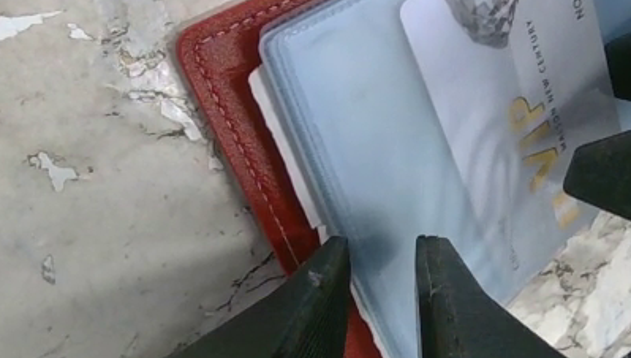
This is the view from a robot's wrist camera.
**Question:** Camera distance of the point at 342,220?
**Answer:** 15.1 cm

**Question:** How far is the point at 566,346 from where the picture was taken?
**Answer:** 22.1 cm

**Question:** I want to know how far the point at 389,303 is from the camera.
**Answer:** 16.3 cm

